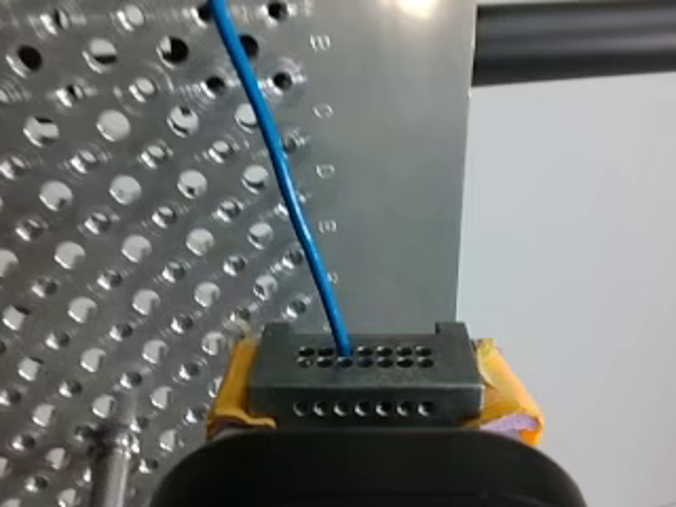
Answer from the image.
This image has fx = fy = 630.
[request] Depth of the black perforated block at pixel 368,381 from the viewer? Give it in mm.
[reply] 107 millimetres
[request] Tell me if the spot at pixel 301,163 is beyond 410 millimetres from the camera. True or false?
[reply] false
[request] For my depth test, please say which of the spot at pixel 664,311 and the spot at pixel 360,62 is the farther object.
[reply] the spot at pixel 664,311
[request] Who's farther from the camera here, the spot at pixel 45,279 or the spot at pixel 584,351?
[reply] the spot at pixel 584,351
